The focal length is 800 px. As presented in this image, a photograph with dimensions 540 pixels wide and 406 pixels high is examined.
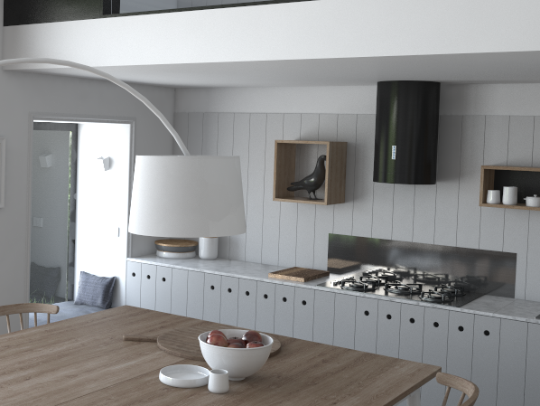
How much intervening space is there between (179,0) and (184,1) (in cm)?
4

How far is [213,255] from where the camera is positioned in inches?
254

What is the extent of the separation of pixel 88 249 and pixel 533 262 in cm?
343

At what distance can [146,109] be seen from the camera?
6.44 meters

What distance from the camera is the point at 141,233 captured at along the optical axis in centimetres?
288

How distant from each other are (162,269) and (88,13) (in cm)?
225

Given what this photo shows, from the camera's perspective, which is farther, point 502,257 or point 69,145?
point 69,145

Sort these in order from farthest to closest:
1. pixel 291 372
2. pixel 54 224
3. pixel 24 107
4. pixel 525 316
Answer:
pixel 54 224, pixel 24 107, pixel 525 316, pixel 291 372

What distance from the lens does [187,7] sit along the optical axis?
14.2 feet

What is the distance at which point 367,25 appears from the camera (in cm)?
381

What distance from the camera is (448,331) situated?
200 inches

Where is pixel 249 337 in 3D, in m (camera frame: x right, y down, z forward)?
(-0.09, 0.57, 3.41)

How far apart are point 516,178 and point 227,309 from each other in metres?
2.19

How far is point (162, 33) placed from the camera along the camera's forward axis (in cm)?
442

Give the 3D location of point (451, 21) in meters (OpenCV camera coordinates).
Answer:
(0.80, -0.81, 3.61)

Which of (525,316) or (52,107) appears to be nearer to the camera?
(525,316)

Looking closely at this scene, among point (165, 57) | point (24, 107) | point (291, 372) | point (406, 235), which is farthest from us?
point (406, 235)

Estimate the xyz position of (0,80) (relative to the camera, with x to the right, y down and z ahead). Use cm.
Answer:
(-178, -81, 510)

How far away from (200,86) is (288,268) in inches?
63.8

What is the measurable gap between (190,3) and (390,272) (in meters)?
2.53

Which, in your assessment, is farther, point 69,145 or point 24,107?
point 69,145

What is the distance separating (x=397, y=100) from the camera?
5.32 meters

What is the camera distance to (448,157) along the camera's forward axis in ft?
18.4
